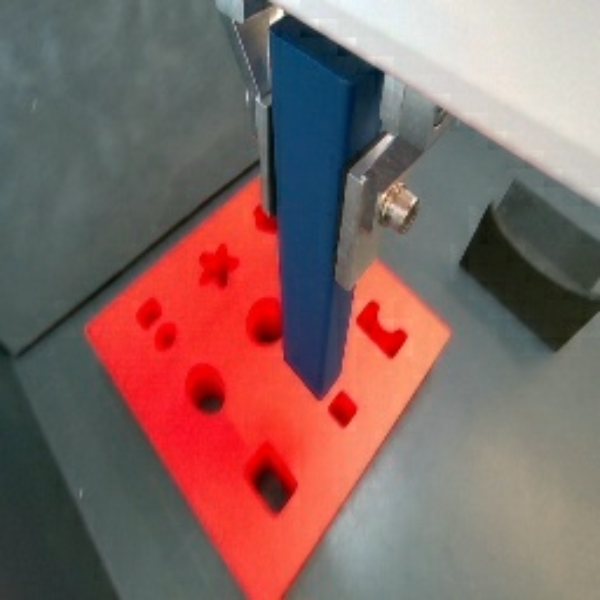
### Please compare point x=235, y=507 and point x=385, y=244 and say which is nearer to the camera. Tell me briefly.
Between point x=235, y=507 and point x=385, y=244, the one closer to the camera is point x=235, y=507.

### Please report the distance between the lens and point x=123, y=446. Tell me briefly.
Point x=123, y=446 appears at a camera distance of 12.7 inches.

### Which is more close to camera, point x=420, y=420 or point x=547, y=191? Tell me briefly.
Comparing how far point x=420, y=420 and point x=547, y=191 are from the camera, the nearer is point x=420, y=420.

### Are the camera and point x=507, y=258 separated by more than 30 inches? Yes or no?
No.

